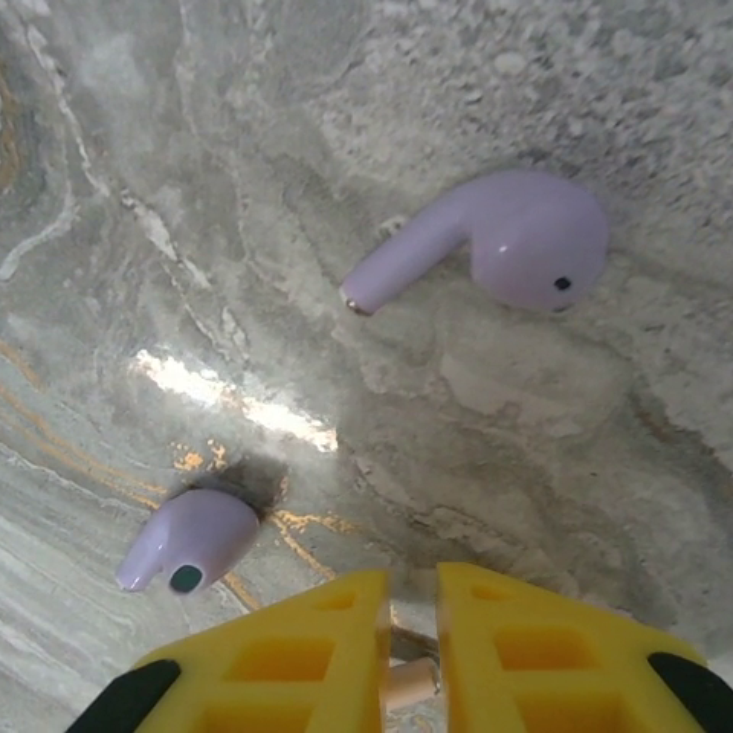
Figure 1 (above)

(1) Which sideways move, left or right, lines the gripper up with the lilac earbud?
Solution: right
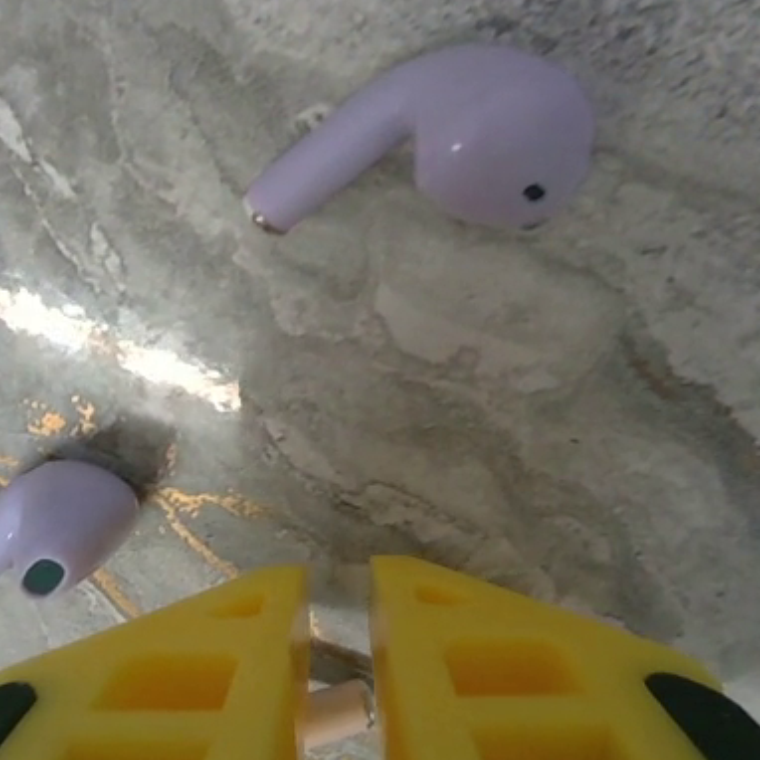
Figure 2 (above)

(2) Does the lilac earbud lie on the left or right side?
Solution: right
